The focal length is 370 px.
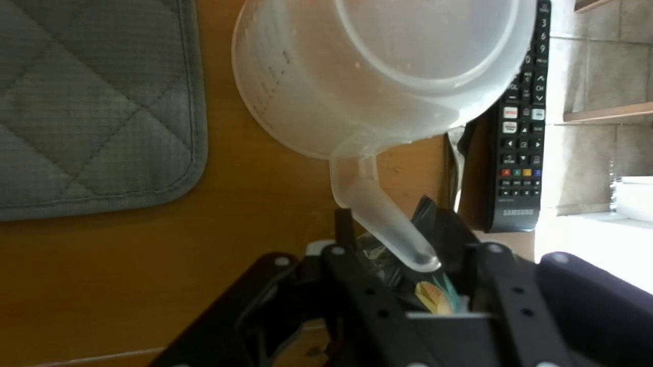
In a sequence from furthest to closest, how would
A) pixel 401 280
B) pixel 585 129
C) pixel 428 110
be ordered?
pixel 585 129
pixel 401 280
pixel 428 110

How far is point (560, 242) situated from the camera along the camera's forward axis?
4.554 ft

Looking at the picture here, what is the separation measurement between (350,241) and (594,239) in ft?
4.861

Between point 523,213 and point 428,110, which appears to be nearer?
point 428,110

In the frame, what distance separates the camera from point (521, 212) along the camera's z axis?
271 millimetres

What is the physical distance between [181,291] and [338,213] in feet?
0.444

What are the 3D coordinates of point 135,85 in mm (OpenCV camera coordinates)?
(-110, -57, 213)

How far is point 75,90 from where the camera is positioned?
0.205m

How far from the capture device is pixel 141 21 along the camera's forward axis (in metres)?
0.212

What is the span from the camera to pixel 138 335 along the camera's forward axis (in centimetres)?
23.2

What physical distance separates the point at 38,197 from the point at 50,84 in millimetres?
61

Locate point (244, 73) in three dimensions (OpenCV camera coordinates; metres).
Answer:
(-0.046, -0.062, 0.204)

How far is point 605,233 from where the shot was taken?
126.0 cm

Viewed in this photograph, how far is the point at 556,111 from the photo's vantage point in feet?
4.401

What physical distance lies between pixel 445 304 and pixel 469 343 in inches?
4.28

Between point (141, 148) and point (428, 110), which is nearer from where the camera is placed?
point (428, 110)

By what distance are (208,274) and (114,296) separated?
5.5cm

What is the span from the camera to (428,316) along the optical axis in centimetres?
9.7

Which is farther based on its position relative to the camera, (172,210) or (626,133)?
(626,133)

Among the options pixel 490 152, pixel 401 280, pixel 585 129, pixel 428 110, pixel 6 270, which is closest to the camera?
pixel 428 110

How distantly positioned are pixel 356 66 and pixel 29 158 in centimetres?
19.0

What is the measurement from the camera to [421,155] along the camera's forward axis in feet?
0.891

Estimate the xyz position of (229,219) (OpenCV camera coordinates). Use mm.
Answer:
(-64, 22, 240)
